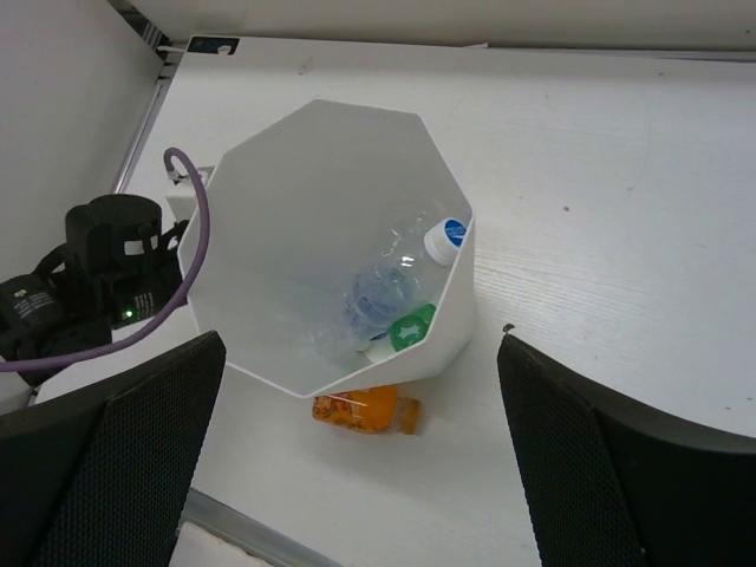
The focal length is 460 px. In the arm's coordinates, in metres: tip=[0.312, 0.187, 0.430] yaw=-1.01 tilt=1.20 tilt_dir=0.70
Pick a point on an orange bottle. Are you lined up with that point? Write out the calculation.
Orange bottle: pixel (356, 410)
Going straight down, the gripper lands at: (488, 405)
Gap right in the picture ≈ -0.137 m
Gap up in the picture ≈ -0.007 m
Picture right, in the arm's axes = (cos(yaw), sin(yaw)) = (cos(-1.01), sin(-1.01)) = (0.532, -0.847)
Picture up, in the arm's axes = (-sin(yaw), cos(yaw)) = (0.847, 0.532)
Move = gap right × picture right + gap up × picture up = -0.137 × (0.532, -0.847) + (-0.007) × (0.847, 0.532) = (-0.079, 0.112) m
New position = tip + move = (0.312, 0.187) + (-0.079, 0.112) = (0.233, 0.299) m
Distance to move = √((-0.079)² + 0.112²) = 0.137 m
Lined up (within 0.02 m)? 0.137 ≥ 0.02, so no
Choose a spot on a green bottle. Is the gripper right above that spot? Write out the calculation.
Green bottle: pixel (411, 327)
Going straight down, the gripper lands at: (488, 405)
Gap right in the picture ≈ -0.062 m
Gap up in the picture ≈ 0.072 m
Picture right, in the arm's axes = (cos(yaw), sin(yaw)) = (cos(-1.01), sin(-1.01)) = (0.532, -0.847)
Picture up, in the arm's axes = (-sin(yaw), cos(yaw)) = (0.847, 0.532)
Move = gap right × picture right + gap up × picture up = -0.062 × (0.532, -0.847) + 0.072 × (0.847, 0.532) = (0.028, 0.091) m
New position = tip + move = (0.312, 0.187) + (0.028, 0.091) = (0.340, 0.278) m
Distance to move = √(0.028² + 0.091²) = 0.095 m
Lined up (within 0.02 m)? 0.095 ≥ 0.02, so no
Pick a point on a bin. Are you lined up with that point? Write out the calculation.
Bin: pixel (295, 201)
Going straight down, the gripper lands at: (488, 405)
Gap right in the picture ≈ -0.140 m
Gap up in the picture ≈ 0.170 m
Picture right, in the arm's axes = (cos(yaw), sin(yaw)) = (cos(-1.01), sin(-1.01)) = (0.532, -0.847)
Picture up, in the arm's axes = (-sin(yaw), cos(yaw)) = (0.847, 0.532)
Move = gap right × picture right + gap up × picture up = -0.140 × (0.532, -0.847) + 0.170 × (0.847, 0.532) = (0.070, 0.209) m
New position = tip + move = (0.312, 0.187) + (0.070, 0.209) = (0.382, 0.396) m
Distance to move = √(0.070² + 0.209²) = 0.220 m
Lined up (within 0.02 m)? 0.220 ≥ 0.02, so no
